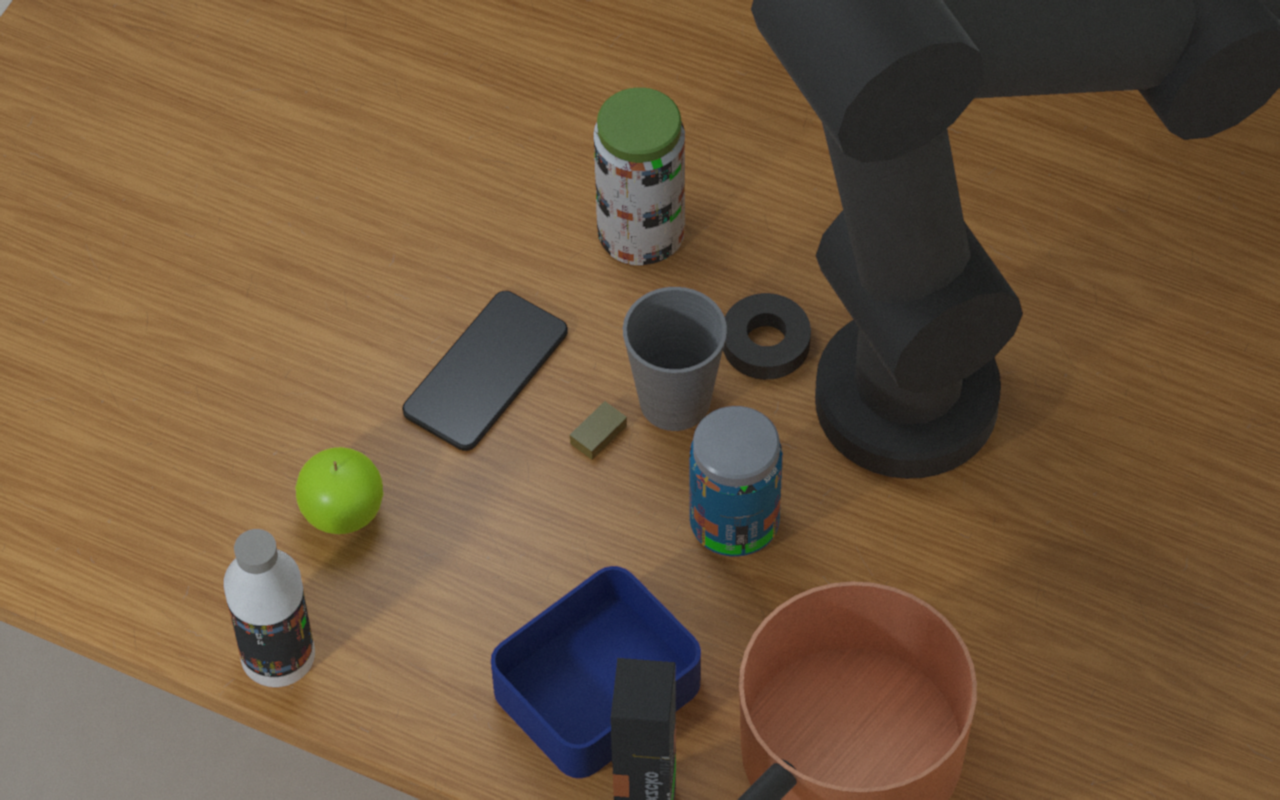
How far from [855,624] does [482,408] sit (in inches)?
14.03

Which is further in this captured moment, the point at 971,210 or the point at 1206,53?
the point at 971,210

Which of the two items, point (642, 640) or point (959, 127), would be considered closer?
point (642, 640)

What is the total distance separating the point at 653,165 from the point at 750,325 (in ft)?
0.526

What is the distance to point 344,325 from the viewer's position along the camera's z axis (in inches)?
104.99

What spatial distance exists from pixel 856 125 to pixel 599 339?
1.786 feet

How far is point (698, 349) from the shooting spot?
2.603 metres

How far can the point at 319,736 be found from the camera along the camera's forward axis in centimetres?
246.6

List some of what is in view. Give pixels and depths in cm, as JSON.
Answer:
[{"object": "pot", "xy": [855, 698], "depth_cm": 247.4}]

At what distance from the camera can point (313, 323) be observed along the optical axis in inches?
105.05

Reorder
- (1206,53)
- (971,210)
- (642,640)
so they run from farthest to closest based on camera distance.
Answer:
(971,210)
(642,640)
(1206,53)

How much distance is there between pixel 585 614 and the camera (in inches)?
99.02

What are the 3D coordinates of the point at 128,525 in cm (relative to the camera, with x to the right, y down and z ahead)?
(-39.5, 9.7, 256.7)

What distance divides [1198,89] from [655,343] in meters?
0.483

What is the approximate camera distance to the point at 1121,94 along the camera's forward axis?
278.6 cm

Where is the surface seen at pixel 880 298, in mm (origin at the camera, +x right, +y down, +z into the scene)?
(176, -74, 2434)

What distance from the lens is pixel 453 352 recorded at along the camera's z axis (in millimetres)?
2642

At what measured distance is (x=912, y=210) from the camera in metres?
2.312
